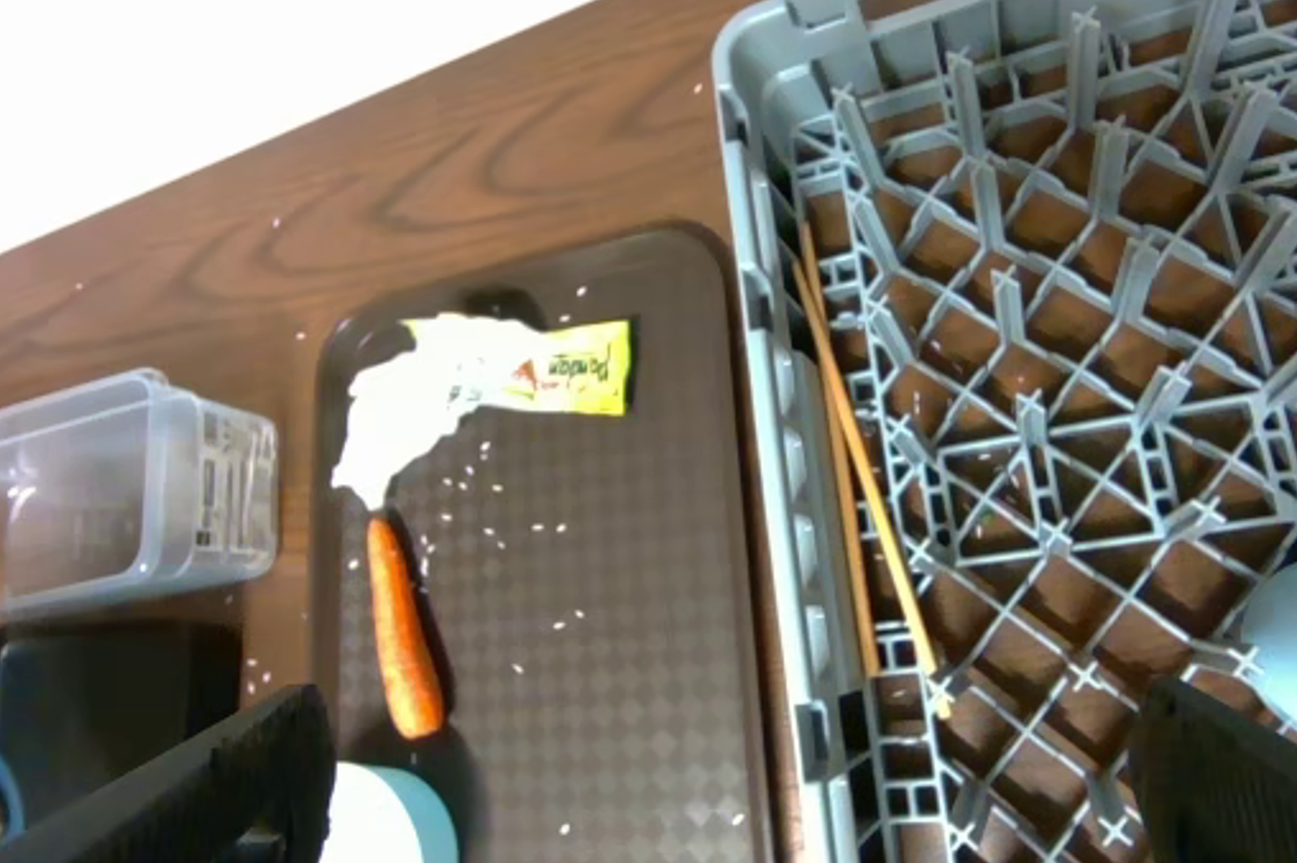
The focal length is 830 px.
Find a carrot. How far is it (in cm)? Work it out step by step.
Location: (399, 634)
Edges: (370, 522), (423, 733)
Span in pixels = √((423 − 370)² + (733 − 522)²) = 218 px
Real span ≈ 13.5 cm
Distance from the camera = focal length × real span ÷ span in pixels = 830 × 13.5 ÷ 218 = 51.4 cm
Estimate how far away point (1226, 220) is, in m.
0.383
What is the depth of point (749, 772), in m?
0.426
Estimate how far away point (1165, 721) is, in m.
0.085
